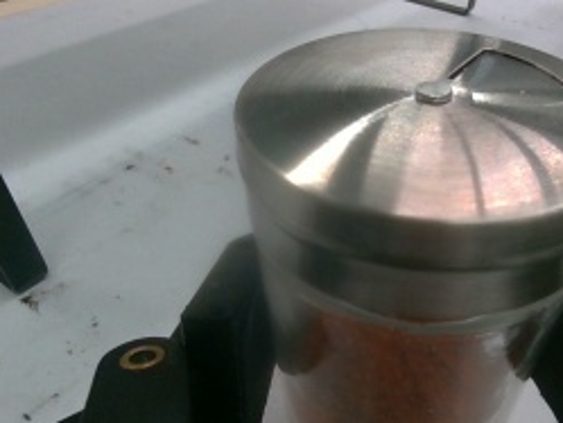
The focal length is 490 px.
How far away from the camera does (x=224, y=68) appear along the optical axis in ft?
0.99

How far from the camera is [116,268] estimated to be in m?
0.18

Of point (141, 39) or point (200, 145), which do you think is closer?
point (200, 145)

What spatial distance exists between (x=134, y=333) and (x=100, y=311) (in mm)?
16

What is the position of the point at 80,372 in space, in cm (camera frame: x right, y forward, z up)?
(-5.8, 15.0, -4.7)

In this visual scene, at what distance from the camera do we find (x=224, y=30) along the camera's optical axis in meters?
0.35

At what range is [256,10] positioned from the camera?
1.255 feet

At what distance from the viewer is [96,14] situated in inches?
14.62

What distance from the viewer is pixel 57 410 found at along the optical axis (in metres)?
0.14

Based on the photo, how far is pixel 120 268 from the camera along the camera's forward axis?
0.18 meters

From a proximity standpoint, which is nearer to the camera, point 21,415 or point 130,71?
point 21,415

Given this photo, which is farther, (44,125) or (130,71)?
(130,71)

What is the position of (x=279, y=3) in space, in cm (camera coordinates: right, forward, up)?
(0.0, 39.5, 16.3)

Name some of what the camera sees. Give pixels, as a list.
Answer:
- lid (437, 132)
- glass shaker jar (432, 301)

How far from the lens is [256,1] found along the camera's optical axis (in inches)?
15.64

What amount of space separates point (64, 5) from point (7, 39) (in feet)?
0.21

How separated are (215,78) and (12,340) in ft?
0.60

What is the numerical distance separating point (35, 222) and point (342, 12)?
277mm
